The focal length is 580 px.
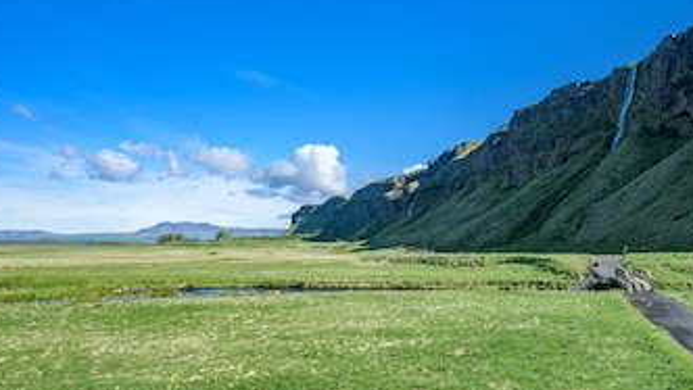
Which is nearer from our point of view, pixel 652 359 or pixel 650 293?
pixel 652 359

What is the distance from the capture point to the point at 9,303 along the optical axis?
66.3 m

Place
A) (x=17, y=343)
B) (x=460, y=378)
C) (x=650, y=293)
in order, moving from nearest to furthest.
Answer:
(x=460, y=378) → (x=17, y=343) → (x=650, y=293)

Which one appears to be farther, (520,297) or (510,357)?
(520,297)

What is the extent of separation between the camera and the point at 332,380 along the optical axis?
26534 millimetres

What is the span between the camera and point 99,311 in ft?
181

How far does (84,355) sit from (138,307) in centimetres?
2123

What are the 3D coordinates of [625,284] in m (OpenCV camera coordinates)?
(29.98, 9.66, 59.70)

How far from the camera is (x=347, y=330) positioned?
130 ft

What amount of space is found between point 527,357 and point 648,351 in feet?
20.6

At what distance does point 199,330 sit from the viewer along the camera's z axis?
43.5m

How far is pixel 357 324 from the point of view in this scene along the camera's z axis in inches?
1652

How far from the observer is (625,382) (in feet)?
74.7

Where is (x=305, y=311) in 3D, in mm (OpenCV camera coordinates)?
(-3029, 9703, 50443)

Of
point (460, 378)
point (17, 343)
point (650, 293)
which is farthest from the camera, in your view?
point (650, 293)

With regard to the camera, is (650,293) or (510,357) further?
(650,293)

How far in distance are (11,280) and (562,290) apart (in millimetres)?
71534

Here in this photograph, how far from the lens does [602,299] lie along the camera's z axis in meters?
51.3

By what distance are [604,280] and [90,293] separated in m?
58.8

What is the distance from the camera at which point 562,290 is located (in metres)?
62.7

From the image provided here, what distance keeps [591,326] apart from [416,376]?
16245 mm

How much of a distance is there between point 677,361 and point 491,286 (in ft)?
141

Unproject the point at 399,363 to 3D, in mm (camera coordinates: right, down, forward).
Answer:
(2789, 8218, 28971)
